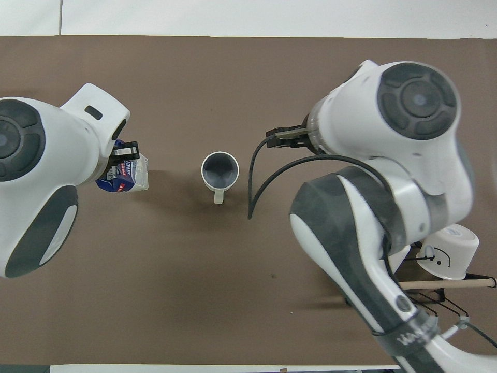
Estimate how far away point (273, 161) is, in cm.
86.3
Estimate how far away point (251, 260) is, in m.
0.838
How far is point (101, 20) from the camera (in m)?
0.907
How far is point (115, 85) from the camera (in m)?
0.886
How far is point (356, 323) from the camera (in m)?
0.819
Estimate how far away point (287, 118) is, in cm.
87.5
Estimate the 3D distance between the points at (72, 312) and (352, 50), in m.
0.929
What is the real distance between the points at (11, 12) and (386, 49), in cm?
96.0
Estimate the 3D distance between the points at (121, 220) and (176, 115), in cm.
28.9
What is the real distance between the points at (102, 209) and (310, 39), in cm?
66.7
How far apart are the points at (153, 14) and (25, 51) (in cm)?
33.6
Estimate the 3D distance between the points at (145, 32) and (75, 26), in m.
0.182
